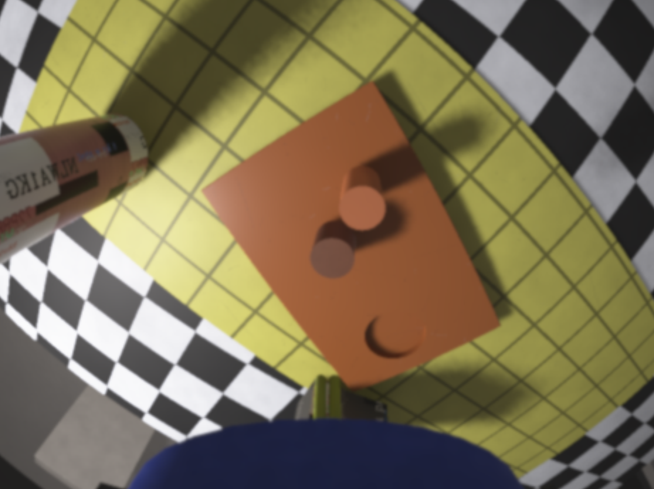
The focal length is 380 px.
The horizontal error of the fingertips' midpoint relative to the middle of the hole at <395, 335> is 6.6cm.
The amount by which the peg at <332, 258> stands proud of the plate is 2.7cm.
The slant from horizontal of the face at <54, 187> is 90°.
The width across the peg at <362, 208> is 2.0cm.
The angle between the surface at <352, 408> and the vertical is 0°.
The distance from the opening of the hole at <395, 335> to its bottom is 0.6cm.
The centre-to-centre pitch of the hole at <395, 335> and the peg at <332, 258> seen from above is 8.0cm.
